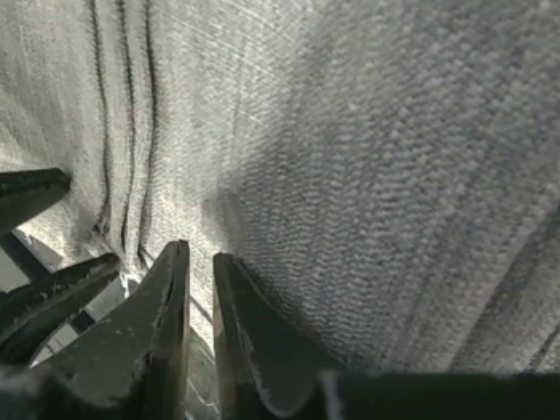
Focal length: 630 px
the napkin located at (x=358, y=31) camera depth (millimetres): 86
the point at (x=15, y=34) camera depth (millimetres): 150
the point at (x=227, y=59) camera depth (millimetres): 109
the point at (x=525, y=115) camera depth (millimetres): 77
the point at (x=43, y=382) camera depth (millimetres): 37
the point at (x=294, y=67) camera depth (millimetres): 98
